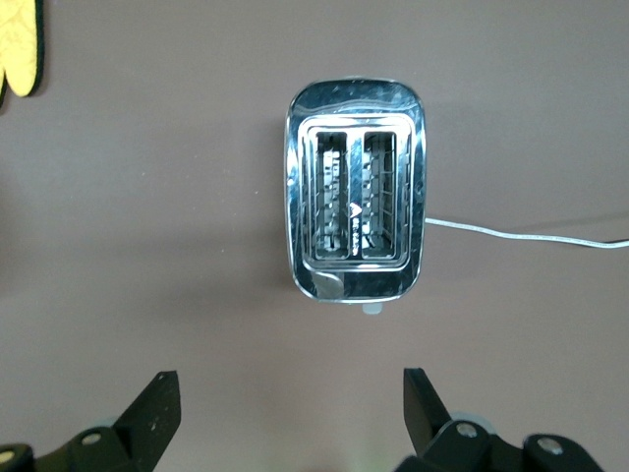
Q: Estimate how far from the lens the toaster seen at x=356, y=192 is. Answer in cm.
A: 42 cm
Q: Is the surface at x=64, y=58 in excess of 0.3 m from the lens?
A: yes
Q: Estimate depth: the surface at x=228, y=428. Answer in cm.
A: 66 cm
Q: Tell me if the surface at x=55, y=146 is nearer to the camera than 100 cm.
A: yes
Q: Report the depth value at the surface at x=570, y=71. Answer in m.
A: 0.55 m
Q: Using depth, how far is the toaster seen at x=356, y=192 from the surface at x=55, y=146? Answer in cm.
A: 50 cm
